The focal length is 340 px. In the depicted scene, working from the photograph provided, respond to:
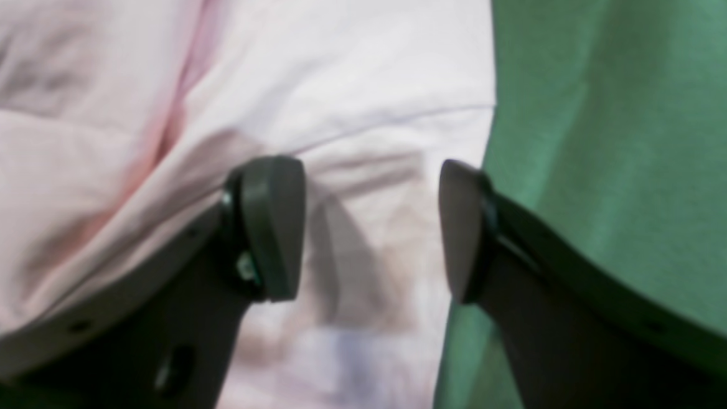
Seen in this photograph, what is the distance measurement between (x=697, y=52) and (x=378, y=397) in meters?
0.166

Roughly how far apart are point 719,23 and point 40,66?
0.247 meters

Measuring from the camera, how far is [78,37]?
0.437ft

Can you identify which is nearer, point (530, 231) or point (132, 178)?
point (530, 231)

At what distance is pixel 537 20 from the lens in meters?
0.113

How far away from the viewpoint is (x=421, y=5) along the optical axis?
0.119 meters

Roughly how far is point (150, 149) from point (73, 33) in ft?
0.171

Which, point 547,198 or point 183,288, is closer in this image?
point 183,288

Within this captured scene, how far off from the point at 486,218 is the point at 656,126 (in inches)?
3.19

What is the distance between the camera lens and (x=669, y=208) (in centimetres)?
11.3

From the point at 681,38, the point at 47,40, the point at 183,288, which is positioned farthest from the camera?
the point at 47,40

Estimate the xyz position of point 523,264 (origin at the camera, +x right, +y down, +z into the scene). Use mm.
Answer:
(34, 13, 73)

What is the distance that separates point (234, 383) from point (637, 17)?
206 millimetres

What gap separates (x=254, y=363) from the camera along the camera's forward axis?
144mm

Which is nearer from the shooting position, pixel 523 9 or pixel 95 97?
pixel 523 9

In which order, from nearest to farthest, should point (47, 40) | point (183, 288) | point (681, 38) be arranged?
1. point (183, 288)
2. point (681, 38)
3. point (47, 40)

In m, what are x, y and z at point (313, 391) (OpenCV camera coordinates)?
(-0.021, 0.078, 0.141)

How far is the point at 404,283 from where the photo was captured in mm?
131

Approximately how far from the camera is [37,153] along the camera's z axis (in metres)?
0.143

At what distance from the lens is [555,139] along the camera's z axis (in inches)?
4.61

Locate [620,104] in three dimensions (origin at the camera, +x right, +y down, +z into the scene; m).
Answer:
(0.086, -0.033, 0.112)

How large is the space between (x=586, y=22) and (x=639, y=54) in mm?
21

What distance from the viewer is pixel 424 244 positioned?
12.9 cm
